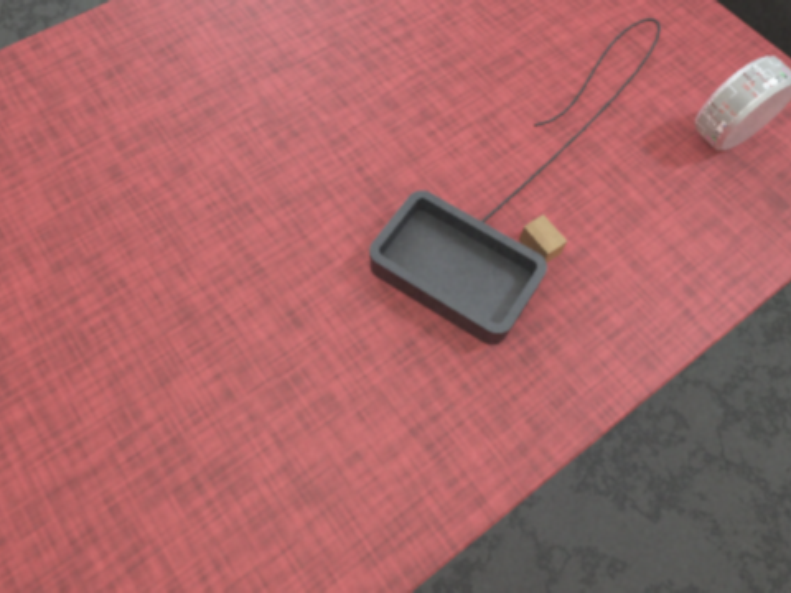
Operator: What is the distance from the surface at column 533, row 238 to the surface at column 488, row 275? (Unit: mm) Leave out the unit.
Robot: 50
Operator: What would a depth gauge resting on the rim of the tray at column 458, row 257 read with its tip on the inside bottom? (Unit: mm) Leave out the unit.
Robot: 20
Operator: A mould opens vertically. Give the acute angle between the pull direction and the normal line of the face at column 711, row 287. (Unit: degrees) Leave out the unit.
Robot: 0
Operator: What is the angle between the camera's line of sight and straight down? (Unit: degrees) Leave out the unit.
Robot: 25
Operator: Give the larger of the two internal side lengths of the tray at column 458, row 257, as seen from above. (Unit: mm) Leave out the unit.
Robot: 118
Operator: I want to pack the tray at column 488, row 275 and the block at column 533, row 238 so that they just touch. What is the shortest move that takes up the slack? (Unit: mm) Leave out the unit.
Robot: 8
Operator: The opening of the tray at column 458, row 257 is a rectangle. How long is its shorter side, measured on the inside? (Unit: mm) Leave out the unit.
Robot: 68
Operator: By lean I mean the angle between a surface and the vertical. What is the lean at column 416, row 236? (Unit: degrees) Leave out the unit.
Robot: 90
